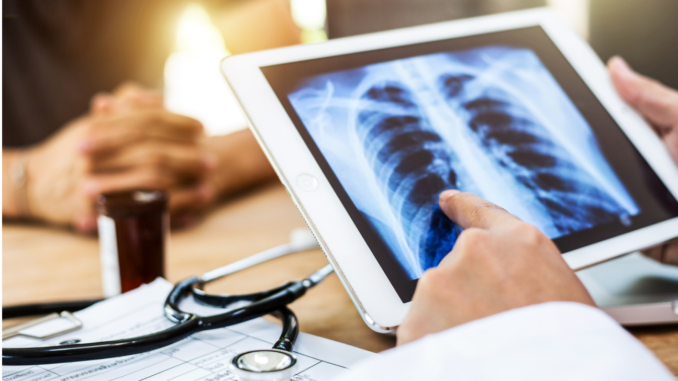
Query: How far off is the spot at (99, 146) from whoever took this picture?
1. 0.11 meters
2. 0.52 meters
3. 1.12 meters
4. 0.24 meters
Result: 2
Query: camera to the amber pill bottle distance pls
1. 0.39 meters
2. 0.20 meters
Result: 1
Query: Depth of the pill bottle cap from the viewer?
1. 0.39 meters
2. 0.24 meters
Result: 1
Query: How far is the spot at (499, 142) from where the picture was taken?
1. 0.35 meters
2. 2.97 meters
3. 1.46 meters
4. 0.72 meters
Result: 1
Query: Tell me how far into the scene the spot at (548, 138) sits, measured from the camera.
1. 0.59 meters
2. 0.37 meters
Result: 2
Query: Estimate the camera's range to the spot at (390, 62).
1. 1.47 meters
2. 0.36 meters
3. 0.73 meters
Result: 2
